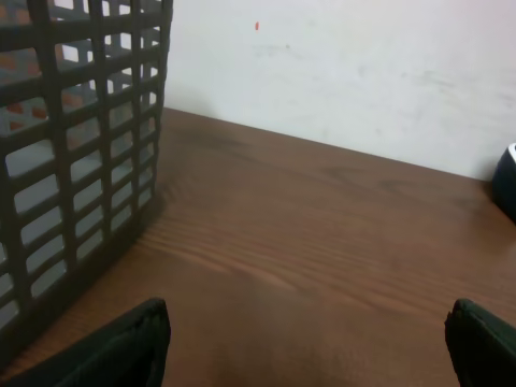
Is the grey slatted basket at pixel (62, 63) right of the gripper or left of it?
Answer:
left
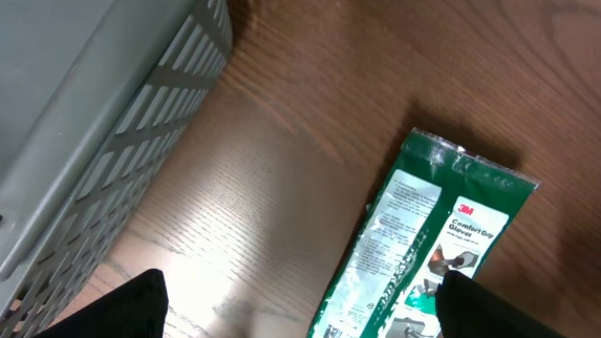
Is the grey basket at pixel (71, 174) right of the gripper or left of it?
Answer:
left
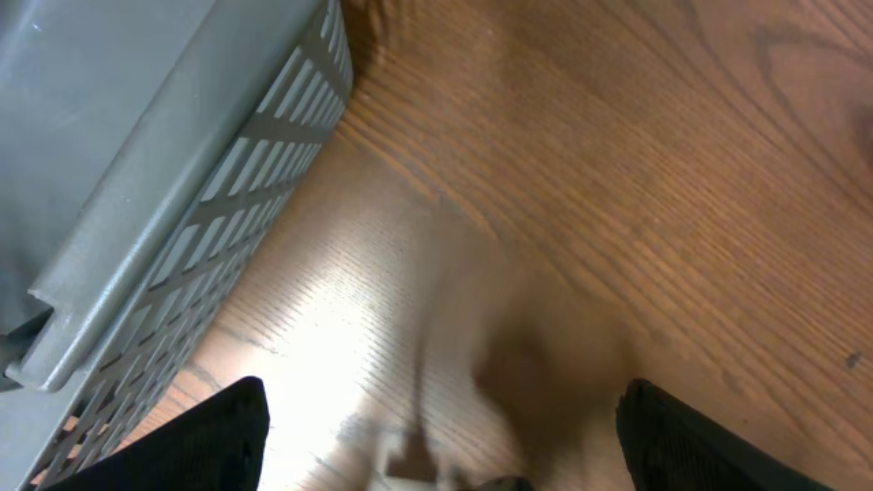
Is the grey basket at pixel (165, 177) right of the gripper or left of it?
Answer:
left
